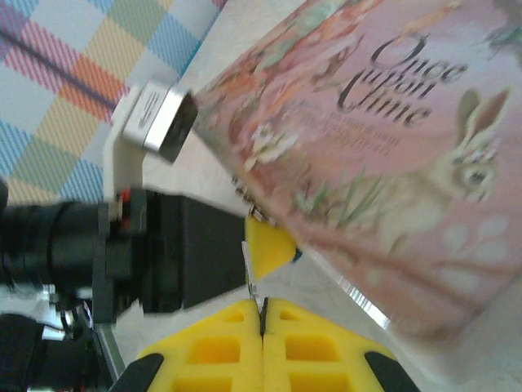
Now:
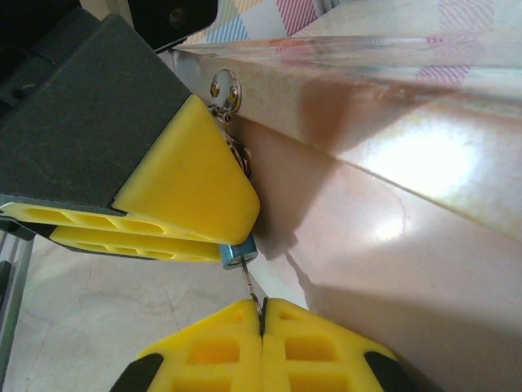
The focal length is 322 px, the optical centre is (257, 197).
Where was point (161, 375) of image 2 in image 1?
on the gripper
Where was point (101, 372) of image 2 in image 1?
hidden
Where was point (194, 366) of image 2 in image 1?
on the gripper
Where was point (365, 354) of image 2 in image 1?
on the gripper
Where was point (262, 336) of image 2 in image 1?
on the gripper
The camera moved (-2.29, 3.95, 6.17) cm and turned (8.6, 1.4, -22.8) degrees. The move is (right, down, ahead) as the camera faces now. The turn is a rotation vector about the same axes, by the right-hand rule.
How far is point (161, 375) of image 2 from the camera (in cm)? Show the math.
In image 1: it moves with the camera, so can't triangulate
Depth by eye ≈ 5.8 cm
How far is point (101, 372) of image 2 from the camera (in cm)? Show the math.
In image 1: hidden, so can't triangulate
Depth by eye ≈ 22.5 cm
